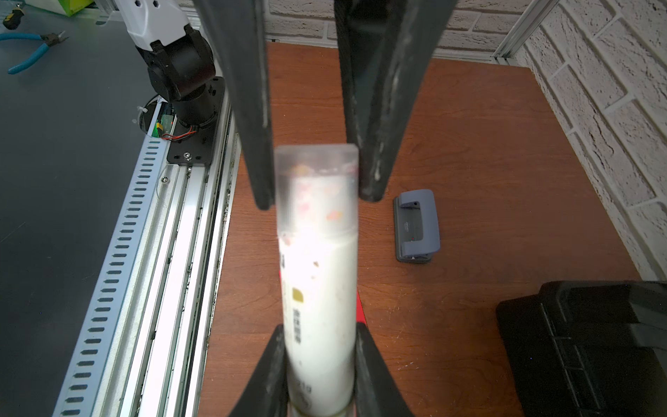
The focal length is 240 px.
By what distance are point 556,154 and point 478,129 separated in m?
0.171

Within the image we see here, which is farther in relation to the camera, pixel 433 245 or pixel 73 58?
pixel 73 58

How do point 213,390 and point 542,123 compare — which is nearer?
point 213,390

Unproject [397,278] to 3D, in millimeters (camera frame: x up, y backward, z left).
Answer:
(-99, -370, -96)

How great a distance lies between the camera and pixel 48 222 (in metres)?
0.334

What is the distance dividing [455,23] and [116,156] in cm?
85.0

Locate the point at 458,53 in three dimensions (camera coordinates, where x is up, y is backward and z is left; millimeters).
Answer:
(433, -716, -371)

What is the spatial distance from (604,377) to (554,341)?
0.041m

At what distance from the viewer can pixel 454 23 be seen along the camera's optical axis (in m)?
0.657

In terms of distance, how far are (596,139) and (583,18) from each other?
261 mm

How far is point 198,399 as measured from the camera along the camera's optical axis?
0.282 meters

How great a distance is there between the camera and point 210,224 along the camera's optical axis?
1.219 feet

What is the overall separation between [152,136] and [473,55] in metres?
0.847

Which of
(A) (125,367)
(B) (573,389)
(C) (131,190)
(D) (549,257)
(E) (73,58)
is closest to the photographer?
(B) (573,389)

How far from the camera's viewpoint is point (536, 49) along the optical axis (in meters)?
0.632

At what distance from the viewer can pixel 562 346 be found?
10.57 inches

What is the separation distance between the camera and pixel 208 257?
35.5cm

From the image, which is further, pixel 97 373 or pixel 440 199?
pixel 440 199

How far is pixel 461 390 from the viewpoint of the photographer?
1.068ft

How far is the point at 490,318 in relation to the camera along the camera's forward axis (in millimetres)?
368

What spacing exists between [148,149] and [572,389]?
25.16 inches

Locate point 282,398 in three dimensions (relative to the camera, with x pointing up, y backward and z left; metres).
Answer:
(-0.060, -0.080, 0.017)

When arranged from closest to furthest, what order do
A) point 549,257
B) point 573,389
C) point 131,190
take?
point 573,389 → point 131,190 → point 549,257
